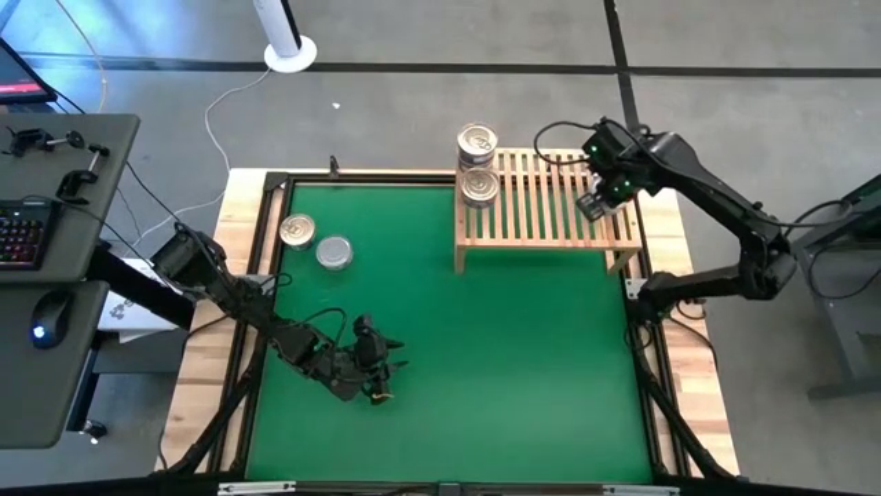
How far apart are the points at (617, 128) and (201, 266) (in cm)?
72.6
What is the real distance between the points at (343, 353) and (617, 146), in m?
0.628
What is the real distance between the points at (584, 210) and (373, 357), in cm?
49.8
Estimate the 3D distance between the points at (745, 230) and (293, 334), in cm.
74.5
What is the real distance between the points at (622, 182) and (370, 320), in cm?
55.8
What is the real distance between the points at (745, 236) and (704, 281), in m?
0.159
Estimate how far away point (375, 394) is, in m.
0.855
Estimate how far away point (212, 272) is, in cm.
75.4
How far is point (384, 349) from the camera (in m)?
0.844
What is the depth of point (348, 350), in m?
0.857
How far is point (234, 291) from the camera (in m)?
0.682
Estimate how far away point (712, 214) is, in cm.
67.8
